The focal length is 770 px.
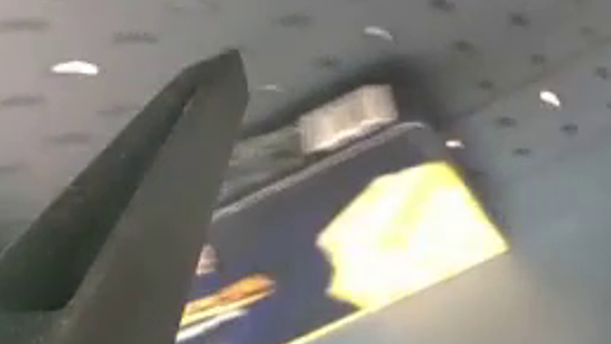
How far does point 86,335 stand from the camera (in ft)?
0.274

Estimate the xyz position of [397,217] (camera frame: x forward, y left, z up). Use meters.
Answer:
(0.321, -0.039, -0.019)

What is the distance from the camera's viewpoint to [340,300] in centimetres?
35.6

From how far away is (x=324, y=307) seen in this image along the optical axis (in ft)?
1.178

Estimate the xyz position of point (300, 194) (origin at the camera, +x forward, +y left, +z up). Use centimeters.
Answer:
(30.7, 0.0, -0.8)

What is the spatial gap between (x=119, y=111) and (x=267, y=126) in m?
0.054

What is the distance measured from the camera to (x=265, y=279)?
339 mm

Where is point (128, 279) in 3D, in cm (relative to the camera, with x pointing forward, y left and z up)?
(9.3, 1.9, -1.2)

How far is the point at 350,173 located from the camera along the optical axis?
0.301 metres

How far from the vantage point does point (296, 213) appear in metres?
0.313

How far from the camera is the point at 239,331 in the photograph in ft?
1.193

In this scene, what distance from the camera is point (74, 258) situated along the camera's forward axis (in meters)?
0.090

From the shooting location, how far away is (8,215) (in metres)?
0.334
